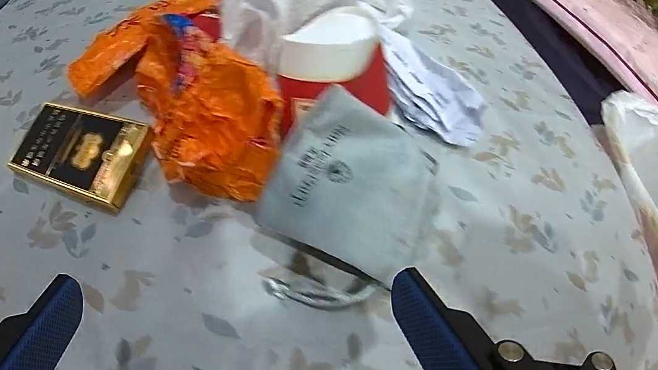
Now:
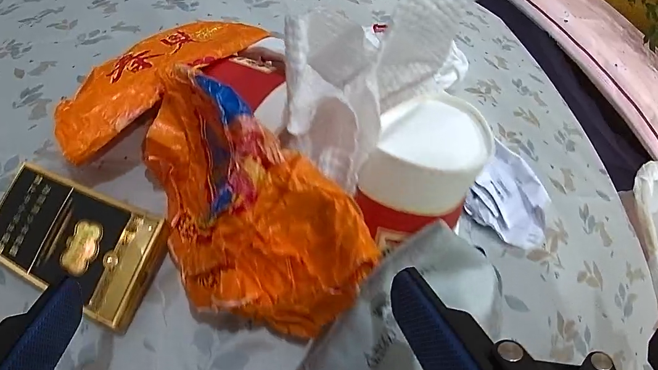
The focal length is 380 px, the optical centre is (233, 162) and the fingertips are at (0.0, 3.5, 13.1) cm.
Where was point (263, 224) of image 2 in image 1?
[205, 96]
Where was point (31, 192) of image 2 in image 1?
[51, 120]
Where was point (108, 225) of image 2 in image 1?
[107, 133]
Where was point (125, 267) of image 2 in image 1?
[119, 160]
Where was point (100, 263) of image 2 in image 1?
[100, 158]
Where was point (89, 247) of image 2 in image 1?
[92, 150]
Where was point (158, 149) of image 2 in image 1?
[145, 80]
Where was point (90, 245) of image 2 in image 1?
[93, 149]
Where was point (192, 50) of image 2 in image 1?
[170, 9]
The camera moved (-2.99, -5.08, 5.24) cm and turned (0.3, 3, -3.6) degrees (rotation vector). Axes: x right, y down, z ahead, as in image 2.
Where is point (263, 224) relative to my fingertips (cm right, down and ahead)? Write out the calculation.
Same point in image 1: (205, 96)
Lens distortion: small
Without the rotation = (205, 96) rotated by (-0.3, -3, 3.6) degrees = (189, 95)
Parallax in y = 95 - 224 = -129 px
Pixels from centre = 95 - 162 = -67 px
Depth = (focal length × move down - pixels from centre × move ahead) / parallax = (380 × (-5.08) - (-67) × 5.24) / (-129) = (-1930.4 - (-351.08)) / (-129) = -1579.32 / (-129) = 12.2 cm
Right of the camera = (x - centre x) × depth / focal length = (263 - 233) × 12.2 / 380 = 1.0 cm
Down from the camera = (y - centre y) × depth / focal length = (224 - 162) × 12.2 / 380 = 2.0 cm
Offset = (right, down, depth) - fingertips = (1.0, 2.0, 12.2) - (0.0, 3.5, 13.1) = (1.0, -1.5, -0.9) cm
Between the fingers? maybe
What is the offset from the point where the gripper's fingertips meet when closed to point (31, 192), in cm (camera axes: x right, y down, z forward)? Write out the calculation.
Same point in image 1: (51, 120)
Lens distortion: too large to triangulate
Depth ≈ 17.7 cm
Right of the camera ≈ -10.5 cm
Down from the camera ≈ 1.5 cm
Offset = (right, down, depth) - fingertips = (-10.5, 1.5, 17.7) - (0.0, 3.5, 13.1) = (-10.5, -2.0, 4.6) cm
Between the fingers? no
